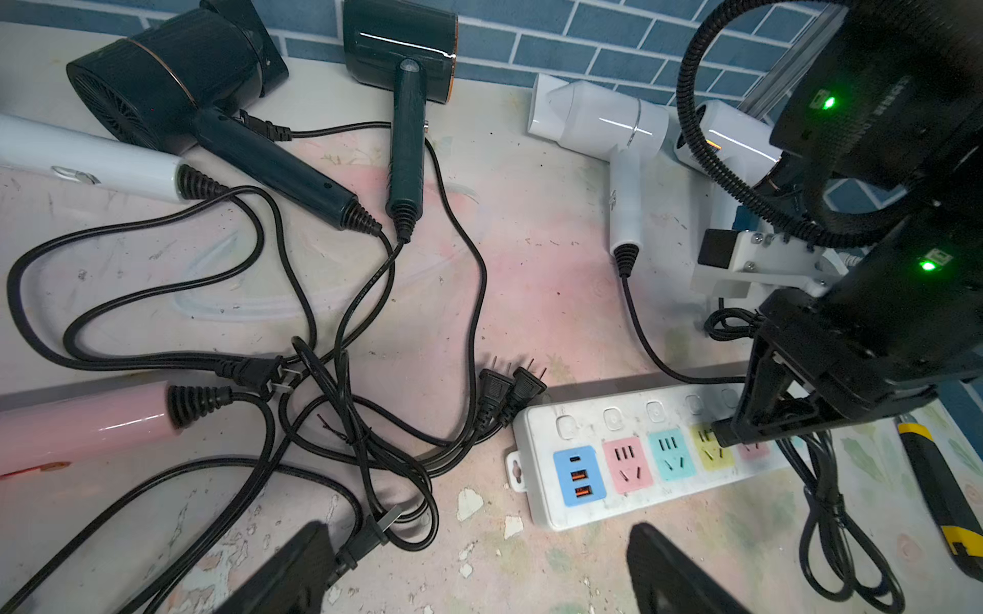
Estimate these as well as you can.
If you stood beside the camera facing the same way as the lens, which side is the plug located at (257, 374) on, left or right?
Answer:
left
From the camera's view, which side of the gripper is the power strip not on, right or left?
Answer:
left
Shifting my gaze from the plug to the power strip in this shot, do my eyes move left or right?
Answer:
right
